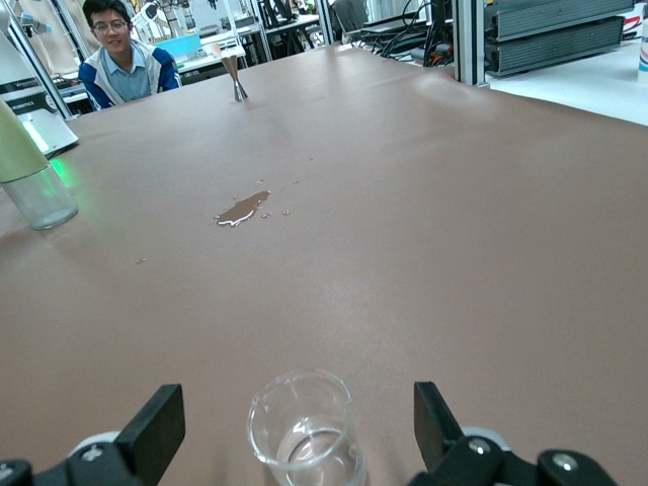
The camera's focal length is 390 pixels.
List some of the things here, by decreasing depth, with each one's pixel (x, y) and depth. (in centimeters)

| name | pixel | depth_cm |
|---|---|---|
| metal jigger | [230, 63] | 105.5 |
| black electronic equipment | [565, 45] | 76.3 |
| clear glass cup | [42, 197] | 58.8 |
| water puddle | [242, 211] | 50.8 |
| clear glass cup | [301, 425] | 23.7 |

